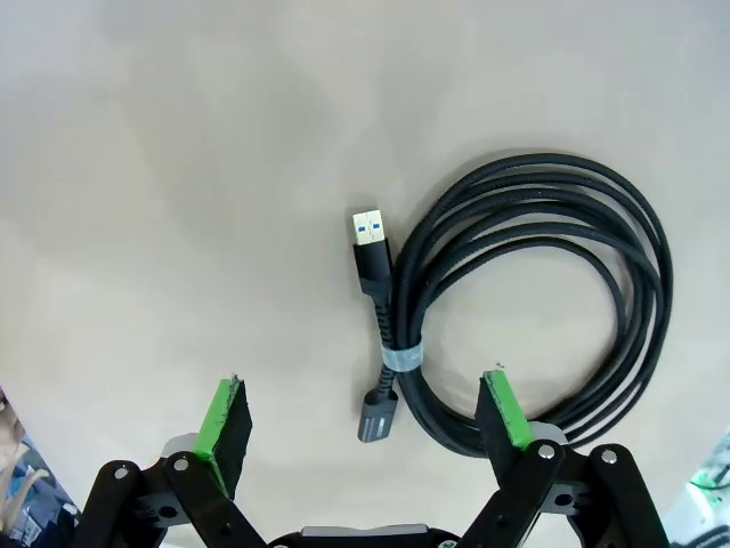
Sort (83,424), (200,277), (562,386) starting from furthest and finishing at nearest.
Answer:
(83,424) > (562,386) > (200,277)

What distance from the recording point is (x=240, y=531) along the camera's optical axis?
0.233ft

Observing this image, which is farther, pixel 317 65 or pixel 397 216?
pixel 397 216

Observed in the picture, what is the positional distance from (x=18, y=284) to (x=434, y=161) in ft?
0.810

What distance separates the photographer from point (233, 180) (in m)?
0.163

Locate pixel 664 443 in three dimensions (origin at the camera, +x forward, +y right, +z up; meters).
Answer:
(0.228, 0.219, -0.118)

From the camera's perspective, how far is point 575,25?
127 mm

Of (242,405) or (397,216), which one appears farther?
(397,216)

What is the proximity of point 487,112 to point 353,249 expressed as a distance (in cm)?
7.9

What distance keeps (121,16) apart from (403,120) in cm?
13.2

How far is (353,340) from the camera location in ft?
0.637

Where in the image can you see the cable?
(548, 308)

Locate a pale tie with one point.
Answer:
[400, 361]

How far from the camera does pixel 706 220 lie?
0.516 ft

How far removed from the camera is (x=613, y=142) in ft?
0.482

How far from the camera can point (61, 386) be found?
0.225 m

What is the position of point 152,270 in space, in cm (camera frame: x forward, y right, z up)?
(18.2, -10.2, 0.5)

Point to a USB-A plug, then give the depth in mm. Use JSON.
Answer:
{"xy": [367, 234], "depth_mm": 164}

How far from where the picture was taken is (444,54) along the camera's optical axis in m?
0.138

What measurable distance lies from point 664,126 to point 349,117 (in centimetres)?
14.0
